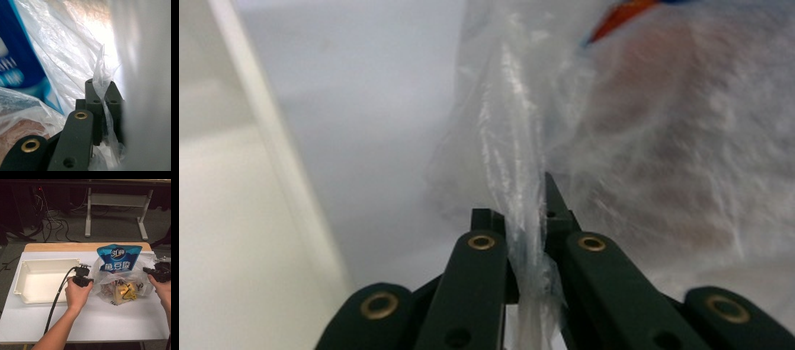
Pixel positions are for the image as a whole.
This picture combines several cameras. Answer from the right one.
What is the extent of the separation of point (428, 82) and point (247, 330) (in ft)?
0.469

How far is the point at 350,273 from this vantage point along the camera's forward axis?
13.8cm

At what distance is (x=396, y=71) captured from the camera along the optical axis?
18.0cm

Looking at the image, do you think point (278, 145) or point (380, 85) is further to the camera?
point (380, 85)

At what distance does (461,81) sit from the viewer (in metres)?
0.186

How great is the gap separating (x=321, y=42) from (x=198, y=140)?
7.7 cm

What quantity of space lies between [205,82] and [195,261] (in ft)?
0.267

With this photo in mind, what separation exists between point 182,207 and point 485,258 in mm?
141

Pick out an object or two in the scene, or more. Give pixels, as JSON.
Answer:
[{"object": "plastic film", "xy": [527, 226]}]

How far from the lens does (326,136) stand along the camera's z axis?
0.157 metres

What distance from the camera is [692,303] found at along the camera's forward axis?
0.056 metres

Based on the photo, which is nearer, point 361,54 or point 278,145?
point 278,145

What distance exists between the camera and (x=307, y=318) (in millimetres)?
127

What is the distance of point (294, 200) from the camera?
141 millimetres

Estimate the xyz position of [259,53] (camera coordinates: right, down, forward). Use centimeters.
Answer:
(-12.0, -6.5, 16.3)

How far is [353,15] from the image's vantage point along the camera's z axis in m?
0.186

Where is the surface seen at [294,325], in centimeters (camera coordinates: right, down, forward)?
(-7.8, 6.0, 12.5)

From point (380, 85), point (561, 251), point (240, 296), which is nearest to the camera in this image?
point (561, 251)
